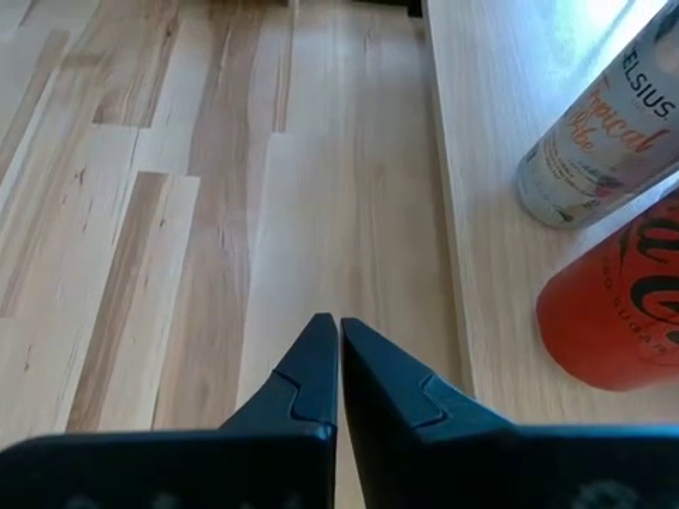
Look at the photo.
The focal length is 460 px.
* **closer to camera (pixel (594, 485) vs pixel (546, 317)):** Pixel (594, 485)
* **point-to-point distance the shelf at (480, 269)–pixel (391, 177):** 11.0cm
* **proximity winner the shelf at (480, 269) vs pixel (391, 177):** The shelf at (480, 269)
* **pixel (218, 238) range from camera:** 29.7cm
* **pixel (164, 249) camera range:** 28.8cm
